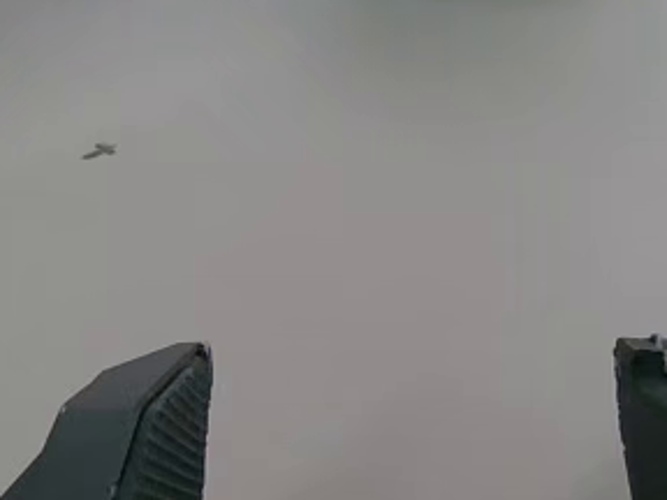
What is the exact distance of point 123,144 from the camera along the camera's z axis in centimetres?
24.8

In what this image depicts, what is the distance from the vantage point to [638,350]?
0.09 meters

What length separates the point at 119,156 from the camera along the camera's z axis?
243 mm

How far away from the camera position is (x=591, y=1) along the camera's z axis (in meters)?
0.29

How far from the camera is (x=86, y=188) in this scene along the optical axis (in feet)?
0.76

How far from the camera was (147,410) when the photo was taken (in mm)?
79
